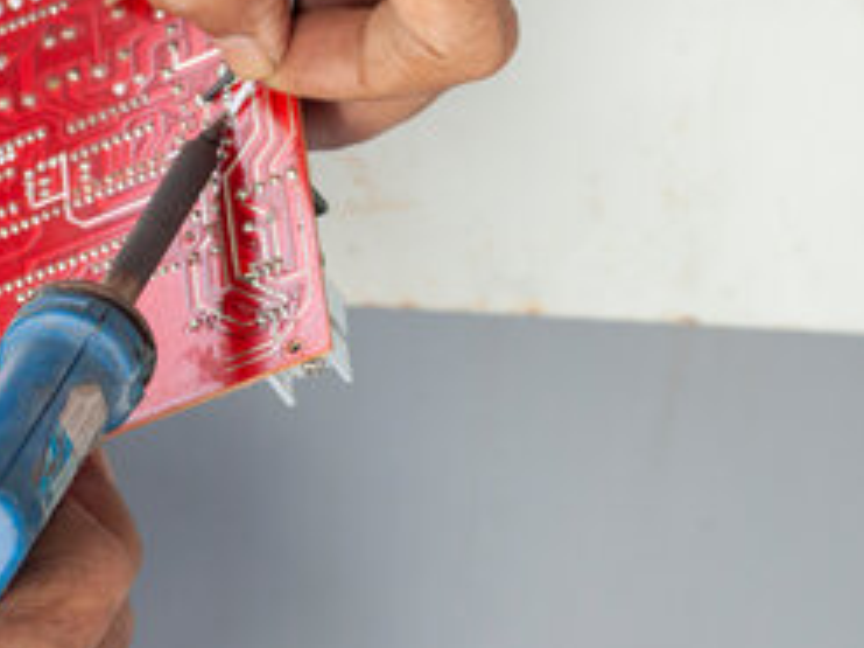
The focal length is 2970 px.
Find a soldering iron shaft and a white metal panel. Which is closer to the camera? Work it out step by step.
Soldering iron shaft: at (166, 215), depth ≈ 59.1 cm
White metal panel: at (701, 148), depth ≈ 70.7 cm
Compare the depths: 59.1 < 70.7
Closer to the camera: soldering iron shaft
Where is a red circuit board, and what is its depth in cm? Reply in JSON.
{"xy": [82, 180], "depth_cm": 63.9}
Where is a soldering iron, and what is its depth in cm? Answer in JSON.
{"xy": [19, 443], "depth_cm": 53.8}
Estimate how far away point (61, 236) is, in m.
0.64
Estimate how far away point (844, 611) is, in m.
0.81
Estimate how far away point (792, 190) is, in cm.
71.3
